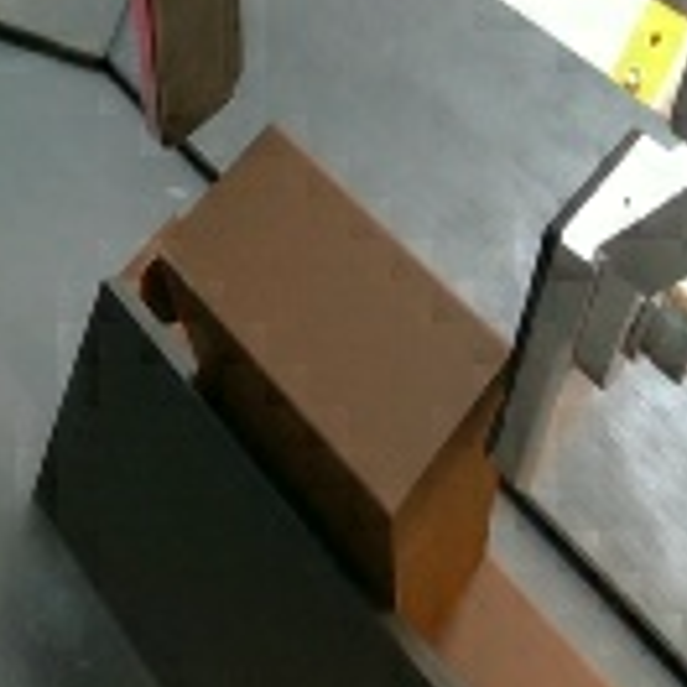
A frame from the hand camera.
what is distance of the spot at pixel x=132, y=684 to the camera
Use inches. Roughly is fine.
roughly 7 inches
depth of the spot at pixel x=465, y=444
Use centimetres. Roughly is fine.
roughly 14 centimetres
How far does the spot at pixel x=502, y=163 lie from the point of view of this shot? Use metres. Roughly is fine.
roughly 0.46 metres
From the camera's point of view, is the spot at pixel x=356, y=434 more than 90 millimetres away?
yep
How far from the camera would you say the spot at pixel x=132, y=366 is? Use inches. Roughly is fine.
roughly 7 inches
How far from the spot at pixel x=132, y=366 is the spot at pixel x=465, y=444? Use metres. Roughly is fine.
roughly 0.08 metres
